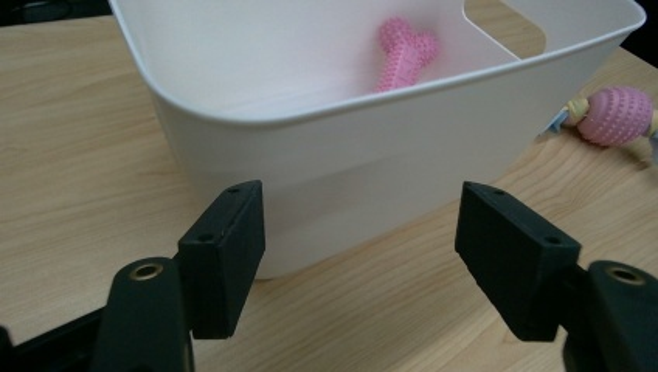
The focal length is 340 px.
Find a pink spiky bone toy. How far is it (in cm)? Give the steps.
Location: (410, 48)
Endpoints: (385, 54), (435, 56)
Apparent size = sqrt((435 - 385)^2 + (56 - 54)^2) = 50 px
Physical size: about 4.9 cm
Depth = focal length * physical size / apparent size = 340 * 4.9 / 50 = 33.3 cm
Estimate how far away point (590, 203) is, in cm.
29.9
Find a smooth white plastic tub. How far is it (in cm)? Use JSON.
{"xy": [259, 67], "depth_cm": 28.8}
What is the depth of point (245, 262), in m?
0.08
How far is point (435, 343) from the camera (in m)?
0.21
